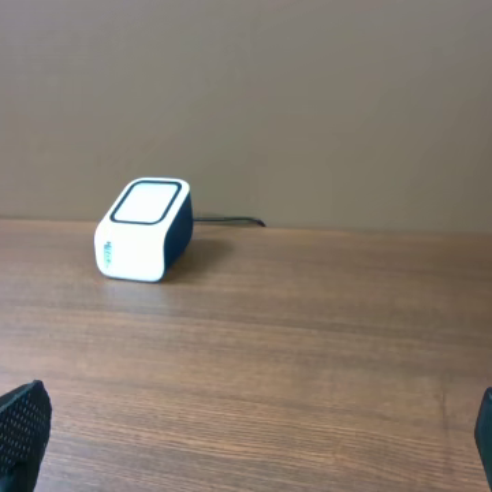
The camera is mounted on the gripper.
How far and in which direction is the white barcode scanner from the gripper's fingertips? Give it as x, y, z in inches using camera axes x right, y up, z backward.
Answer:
(-5.2, 2.1, -16.0)
